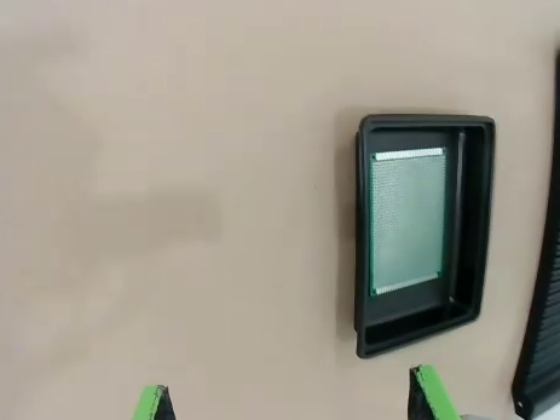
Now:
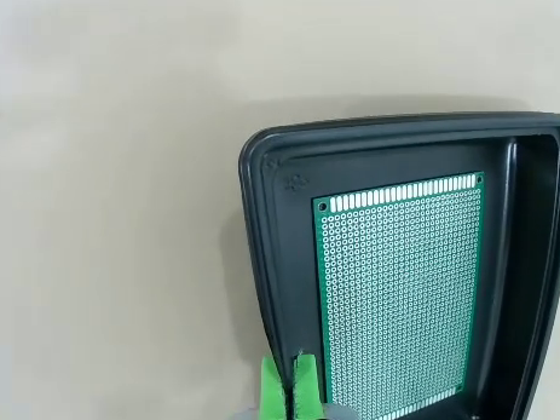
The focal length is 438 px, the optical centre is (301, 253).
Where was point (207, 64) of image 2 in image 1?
[168, 139]
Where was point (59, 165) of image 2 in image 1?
[86, 192]
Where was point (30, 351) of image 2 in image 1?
[56, 306]
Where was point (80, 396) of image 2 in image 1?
[85, 337]
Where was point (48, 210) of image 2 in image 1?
[77, 217]
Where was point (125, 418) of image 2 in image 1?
[112, 351]
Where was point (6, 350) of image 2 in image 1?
[39, 306]
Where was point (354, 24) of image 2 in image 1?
[247, 114]
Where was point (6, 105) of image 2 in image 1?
[55, 156]
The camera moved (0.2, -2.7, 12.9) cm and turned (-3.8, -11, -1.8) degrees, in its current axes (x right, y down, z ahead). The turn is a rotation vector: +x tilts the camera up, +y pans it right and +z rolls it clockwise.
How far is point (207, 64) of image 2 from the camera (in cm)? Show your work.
Match in image 1: (168, 139)
Lens distortion: too large to triangulate
Depth ≈ 13.5 cm
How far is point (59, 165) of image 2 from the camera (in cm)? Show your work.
Match in image 1: (86, 192)
Lens distortion: too large to triangulate
Depth ≈ 13.3 cm
